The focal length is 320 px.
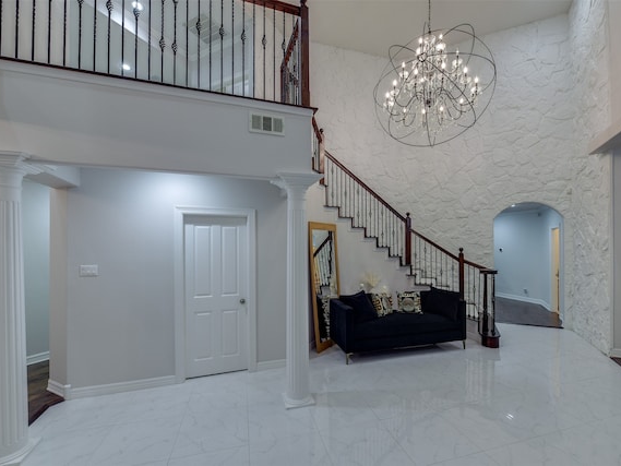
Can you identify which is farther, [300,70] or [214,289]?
[214,289]

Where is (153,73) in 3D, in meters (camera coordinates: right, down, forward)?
(-3.57, -3.64, 7.33)

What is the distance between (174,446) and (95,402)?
1319mm

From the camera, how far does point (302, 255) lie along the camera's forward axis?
3156mm

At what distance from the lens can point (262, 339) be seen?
403 centimetres

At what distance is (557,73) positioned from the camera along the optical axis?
6003 millimetres

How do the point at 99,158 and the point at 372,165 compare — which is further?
the point at 372,165

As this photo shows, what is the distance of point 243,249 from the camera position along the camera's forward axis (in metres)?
4.05

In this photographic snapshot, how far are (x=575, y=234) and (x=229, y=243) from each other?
6020 millimetres

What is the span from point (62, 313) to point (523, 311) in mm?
8706

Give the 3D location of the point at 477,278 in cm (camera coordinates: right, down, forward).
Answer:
(343, 94, 637)

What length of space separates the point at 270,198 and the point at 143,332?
212cm

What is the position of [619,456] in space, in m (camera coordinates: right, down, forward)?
(2.32, 1.68, 2.30)

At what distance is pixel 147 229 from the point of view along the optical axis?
363cm

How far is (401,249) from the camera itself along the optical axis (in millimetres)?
6193

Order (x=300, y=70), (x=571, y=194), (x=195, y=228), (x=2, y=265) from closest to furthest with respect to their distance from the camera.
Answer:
(x=2, y=265), (x=300, y=70), (x=195, y=228), (x=571, y=194)

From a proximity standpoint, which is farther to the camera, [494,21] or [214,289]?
[494,21]

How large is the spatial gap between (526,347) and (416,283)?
1.89 m

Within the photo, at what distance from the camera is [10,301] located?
94.9 inches

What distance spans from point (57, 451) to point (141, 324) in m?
1.25

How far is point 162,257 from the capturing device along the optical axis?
3681 mm

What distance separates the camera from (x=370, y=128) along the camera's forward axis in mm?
7082

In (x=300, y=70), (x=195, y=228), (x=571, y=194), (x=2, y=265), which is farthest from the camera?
(x=571, y=194)
